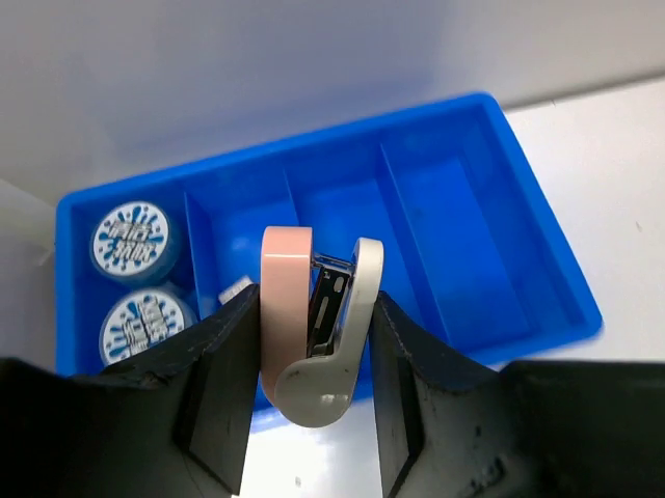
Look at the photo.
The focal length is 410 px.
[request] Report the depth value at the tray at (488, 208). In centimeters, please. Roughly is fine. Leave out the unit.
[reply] 35
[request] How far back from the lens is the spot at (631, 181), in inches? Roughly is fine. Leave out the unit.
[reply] 15
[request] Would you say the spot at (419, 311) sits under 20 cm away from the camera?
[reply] No
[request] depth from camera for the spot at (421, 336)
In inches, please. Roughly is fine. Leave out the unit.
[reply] 4
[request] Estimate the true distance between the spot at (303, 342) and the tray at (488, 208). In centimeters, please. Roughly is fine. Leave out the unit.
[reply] 27
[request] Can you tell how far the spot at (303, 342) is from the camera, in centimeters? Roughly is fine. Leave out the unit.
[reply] 13
